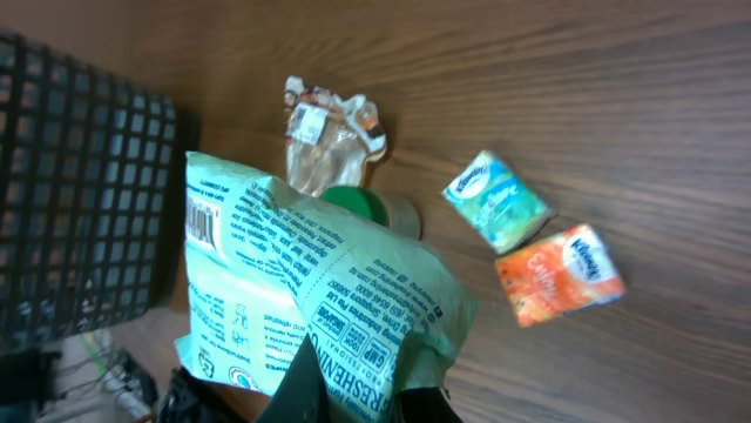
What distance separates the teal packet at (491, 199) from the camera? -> 29.4 cm
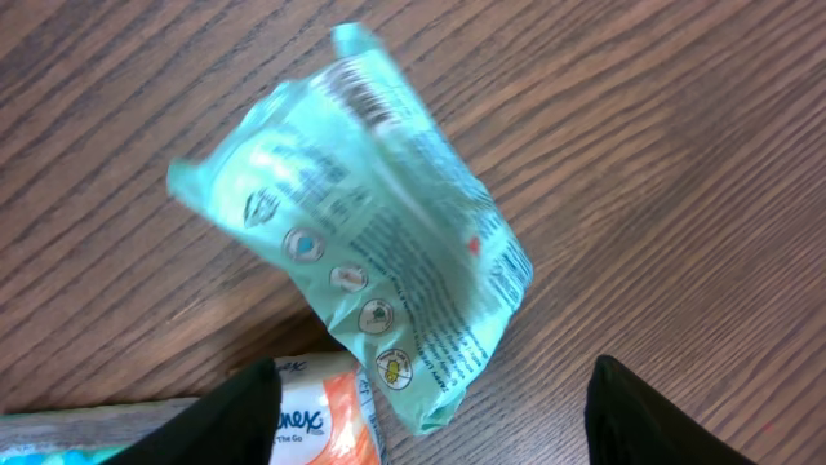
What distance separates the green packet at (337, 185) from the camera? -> 13.2 cm
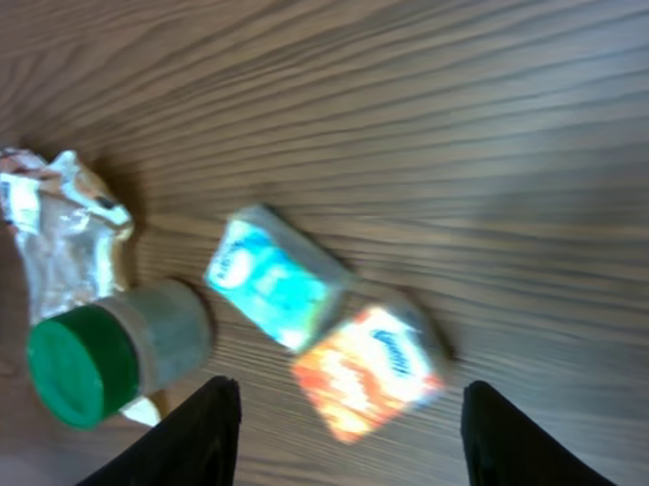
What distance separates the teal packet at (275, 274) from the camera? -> 22.6 cm
